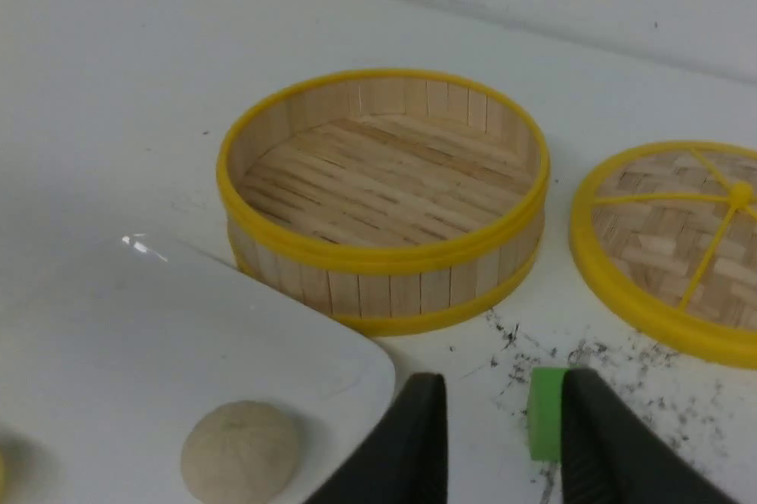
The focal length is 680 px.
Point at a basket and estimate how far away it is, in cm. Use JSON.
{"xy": [381, 169], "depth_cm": 50.8}
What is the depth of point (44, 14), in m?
0.753
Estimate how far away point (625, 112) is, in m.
0.635
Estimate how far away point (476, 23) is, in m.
0.774
